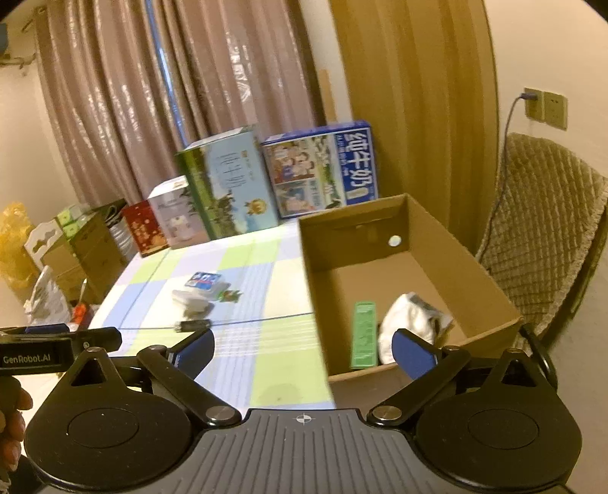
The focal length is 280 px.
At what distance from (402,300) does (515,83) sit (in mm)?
761

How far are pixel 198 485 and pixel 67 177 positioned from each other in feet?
7.576

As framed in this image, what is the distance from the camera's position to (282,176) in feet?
2.351

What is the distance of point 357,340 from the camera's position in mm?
348

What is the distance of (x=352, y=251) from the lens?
0.546 meters

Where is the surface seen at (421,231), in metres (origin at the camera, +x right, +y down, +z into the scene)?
(0.206, -0.055, 0.464)

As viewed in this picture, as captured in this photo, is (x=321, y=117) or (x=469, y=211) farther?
(x=321, y=117)

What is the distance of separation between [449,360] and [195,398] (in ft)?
0.244

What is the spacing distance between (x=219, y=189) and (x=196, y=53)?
111.2 cm

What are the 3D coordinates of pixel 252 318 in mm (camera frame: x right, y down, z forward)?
(-94, 101, 508)

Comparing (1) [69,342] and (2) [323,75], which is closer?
(1) [69,342]

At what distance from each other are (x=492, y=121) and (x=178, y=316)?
3.433 ft

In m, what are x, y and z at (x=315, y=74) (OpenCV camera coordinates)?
(0.061, -1.005, 1.278)

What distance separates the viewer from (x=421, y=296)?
0.457m

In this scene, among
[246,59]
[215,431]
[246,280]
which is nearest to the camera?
[215,431]

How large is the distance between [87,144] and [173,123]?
0.731 m

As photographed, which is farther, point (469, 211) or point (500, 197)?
point (469, 211)

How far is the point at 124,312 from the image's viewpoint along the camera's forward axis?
23.31 inches

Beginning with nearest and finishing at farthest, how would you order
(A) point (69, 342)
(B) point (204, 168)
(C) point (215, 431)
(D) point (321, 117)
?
1. (C) point (215, 431)
2. (A) point (69, 342)
3. (B) point (204, 168)
4. (D) point (321, 117)

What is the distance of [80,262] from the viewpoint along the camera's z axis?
1044 mm

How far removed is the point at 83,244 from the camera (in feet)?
3.570

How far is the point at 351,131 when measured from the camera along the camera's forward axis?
0.632 meters

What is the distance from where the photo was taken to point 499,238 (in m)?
0.739
